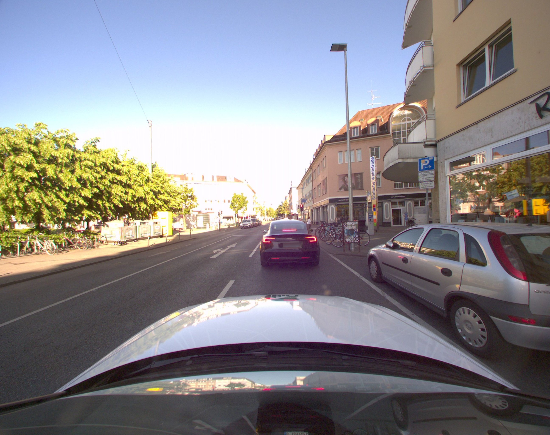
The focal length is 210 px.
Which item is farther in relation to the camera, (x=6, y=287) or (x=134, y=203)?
(x=134, y=203)

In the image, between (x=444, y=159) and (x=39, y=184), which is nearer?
(x=444, y=159)

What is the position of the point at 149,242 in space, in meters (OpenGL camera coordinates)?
(-9.62, -1.94, -15.31)

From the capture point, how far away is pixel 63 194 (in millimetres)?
11582

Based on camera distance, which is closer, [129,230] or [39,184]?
[39,184]

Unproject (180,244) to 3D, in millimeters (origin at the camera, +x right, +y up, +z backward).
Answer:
(-6852, -1952, -14377)

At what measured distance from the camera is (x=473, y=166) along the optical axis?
7.06 metres

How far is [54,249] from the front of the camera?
10334 mm

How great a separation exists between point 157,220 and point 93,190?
7047 mm

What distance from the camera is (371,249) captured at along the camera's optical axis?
196 inches

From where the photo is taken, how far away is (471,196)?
8212 millimetres

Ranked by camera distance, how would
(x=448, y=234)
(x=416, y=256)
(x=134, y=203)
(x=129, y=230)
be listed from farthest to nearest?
1. (x=134, y=203)
2. (x=129, y=230)
3. (x=416, y=256)
4. (x=448, y=234)

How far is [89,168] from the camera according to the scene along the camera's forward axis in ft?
42.4

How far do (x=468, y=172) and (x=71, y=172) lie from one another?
65.4 ft

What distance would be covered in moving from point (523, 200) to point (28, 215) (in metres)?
20.0

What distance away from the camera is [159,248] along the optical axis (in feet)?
41.9

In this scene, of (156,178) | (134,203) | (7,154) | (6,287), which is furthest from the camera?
(156,178)

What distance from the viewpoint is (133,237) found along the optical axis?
15.3 m

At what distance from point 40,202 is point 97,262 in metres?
5.23

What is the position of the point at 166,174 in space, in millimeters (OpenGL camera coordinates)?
(-12226, 4516, -22475)

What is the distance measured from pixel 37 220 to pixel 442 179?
790 inches

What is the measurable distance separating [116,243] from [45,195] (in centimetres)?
451

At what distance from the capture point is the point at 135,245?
13.7 m
